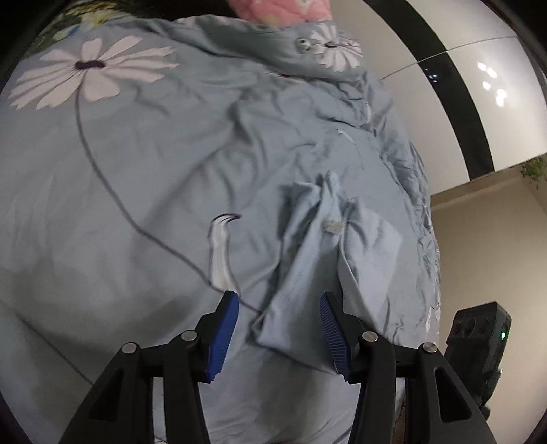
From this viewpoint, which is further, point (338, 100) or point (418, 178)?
point (418, 178)

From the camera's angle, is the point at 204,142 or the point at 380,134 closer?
the point at 204,142

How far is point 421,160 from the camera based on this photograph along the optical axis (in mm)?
806

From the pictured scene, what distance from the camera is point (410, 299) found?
474mm

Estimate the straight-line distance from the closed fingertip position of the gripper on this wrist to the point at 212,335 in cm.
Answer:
6.0

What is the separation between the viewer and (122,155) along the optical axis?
142mm

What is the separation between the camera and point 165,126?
0.575 feet

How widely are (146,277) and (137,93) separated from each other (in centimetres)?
20.3

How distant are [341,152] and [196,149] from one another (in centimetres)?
29.9

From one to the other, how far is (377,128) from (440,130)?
1042mm

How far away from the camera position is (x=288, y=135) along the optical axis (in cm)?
26.2

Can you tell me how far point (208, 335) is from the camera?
0.251ft

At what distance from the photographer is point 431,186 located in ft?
4.520

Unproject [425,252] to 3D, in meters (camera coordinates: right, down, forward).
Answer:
(0.620, 0.054, 0.719)

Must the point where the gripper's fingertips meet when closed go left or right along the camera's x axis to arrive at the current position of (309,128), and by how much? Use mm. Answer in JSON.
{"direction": "right", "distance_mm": 53}

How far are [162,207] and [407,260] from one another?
24.73 inches

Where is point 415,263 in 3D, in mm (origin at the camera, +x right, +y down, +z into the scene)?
(478, 82, 607)

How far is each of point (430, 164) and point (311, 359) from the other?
5.698 feet

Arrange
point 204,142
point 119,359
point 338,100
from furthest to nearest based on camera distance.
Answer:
1. point 338,100
2. point 204,142
3. point 119,359

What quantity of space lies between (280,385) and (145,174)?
250 mm

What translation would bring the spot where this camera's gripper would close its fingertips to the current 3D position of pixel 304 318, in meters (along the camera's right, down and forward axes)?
(0.030, 0.051, 0.083)

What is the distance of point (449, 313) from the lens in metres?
1.532

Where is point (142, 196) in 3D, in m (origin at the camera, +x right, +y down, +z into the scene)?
(-0.115, -0.037, 0.151)

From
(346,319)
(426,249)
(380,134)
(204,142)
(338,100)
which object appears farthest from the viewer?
(426,249)

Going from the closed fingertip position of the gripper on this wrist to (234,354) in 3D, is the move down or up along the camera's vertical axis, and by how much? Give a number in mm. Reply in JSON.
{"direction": "down", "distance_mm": 71}

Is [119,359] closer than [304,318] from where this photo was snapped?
Yes

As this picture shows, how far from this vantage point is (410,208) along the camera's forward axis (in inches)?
27.26
